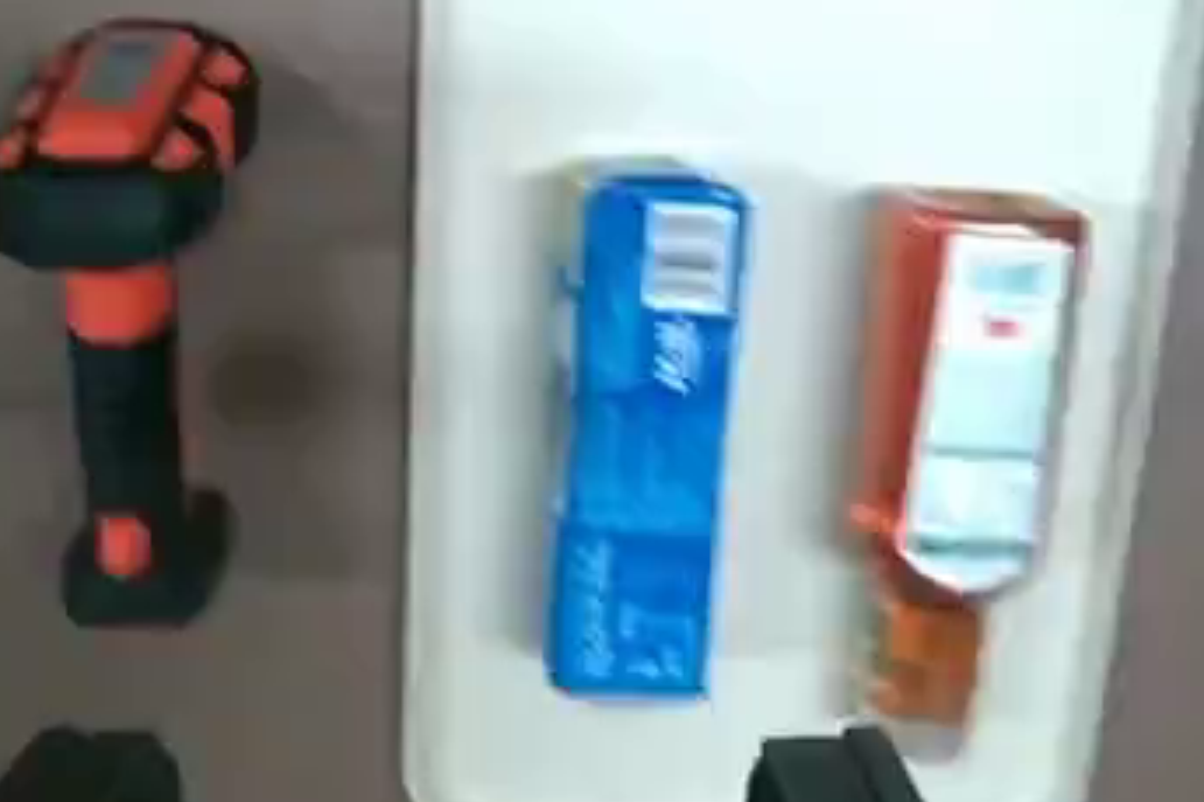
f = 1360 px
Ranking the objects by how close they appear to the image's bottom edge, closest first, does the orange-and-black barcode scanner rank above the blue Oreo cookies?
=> No.
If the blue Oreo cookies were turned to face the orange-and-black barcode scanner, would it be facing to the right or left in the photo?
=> Left.
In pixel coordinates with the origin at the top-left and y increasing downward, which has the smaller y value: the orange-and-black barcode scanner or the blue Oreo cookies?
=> The orange-and-black barcode scanner.
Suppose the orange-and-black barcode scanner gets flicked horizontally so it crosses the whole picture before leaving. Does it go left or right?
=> Right.
